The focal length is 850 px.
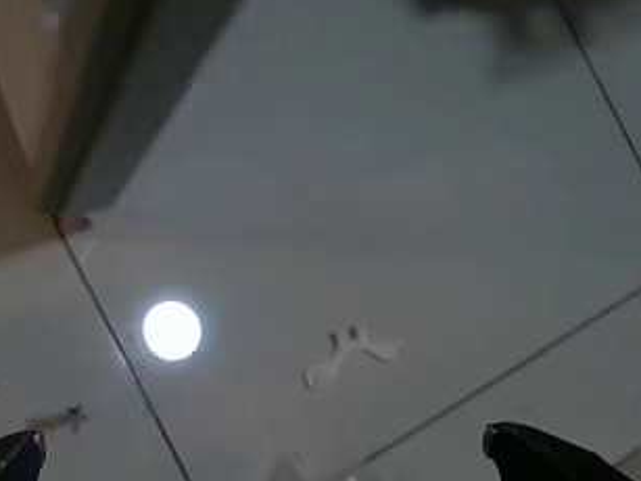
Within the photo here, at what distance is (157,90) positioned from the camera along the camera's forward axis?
421 millimetres

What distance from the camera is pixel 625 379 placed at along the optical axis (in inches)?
35.64

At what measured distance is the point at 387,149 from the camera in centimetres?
86.0

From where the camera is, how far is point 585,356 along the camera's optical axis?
2.928 feet

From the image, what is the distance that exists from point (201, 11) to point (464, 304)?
1.841 ft

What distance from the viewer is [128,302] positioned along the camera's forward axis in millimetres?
710

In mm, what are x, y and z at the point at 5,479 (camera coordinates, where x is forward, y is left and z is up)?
(94, 37, -28)

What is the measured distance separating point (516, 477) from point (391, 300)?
70.7 centimetres

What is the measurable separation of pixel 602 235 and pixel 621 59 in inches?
7.89

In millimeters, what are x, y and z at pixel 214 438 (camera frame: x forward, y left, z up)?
(714, 90, -168)

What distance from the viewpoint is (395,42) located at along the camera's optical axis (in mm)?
894

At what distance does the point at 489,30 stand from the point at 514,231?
21.4cm

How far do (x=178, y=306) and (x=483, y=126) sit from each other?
14.88 inches

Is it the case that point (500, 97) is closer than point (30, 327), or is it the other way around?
point (30, 327)

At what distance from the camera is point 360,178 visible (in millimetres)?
839

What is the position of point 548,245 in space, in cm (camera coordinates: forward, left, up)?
(90.5, -22.7, -0.7)

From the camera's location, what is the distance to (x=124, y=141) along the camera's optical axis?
0.493 meters

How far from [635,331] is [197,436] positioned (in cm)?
48.0

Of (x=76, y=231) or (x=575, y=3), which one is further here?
(x=575, y=3)

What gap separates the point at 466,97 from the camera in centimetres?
90.9
